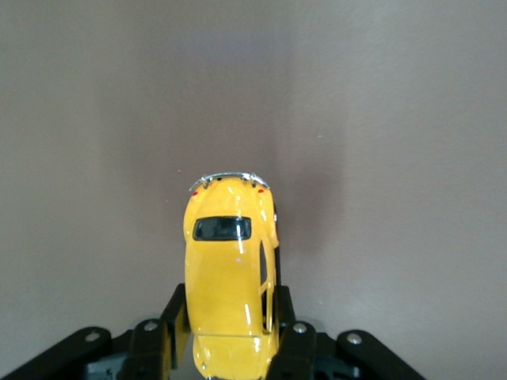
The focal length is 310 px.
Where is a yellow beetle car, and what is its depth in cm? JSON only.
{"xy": [230, 221], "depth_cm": 13.8}
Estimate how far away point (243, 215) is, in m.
0.14
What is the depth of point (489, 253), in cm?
16.4
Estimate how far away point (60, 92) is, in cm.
18.8
